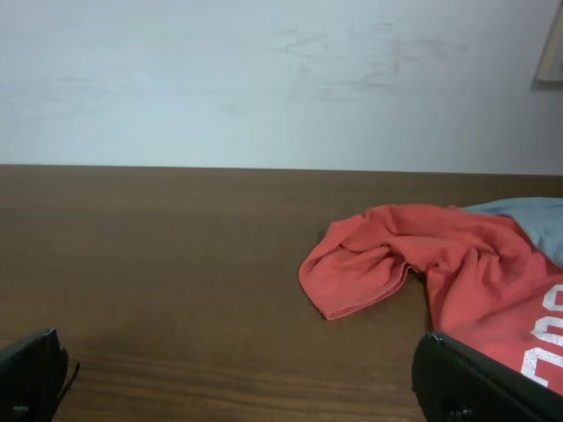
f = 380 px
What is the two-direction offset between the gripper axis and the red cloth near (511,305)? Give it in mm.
The alignment correction needed for the red cloth near (511,305) in the gripper frame is 224 mm right and 129 mm down.

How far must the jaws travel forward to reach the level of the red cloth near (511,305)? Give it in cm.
The forward distance from the fingertips along the tool axis to the red cloth near (511,305) is 18.0 cm.

